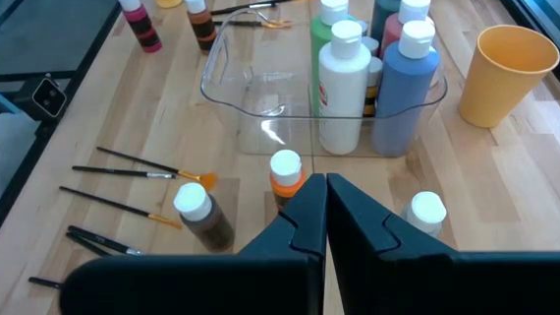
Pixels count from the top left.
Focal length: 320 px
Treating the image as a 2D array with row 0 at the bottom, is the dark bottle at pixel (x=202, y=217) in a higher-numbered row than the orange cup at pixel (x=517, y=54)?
no
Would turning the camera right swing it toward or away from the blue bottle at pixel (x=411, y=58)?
toward
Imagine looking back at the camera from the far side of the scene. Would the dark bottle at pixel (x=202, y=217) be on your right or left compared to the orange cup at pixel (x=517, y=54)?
right
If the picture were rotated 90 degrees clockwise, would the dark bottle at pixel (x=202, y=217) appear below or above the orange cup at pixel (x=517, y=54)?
above
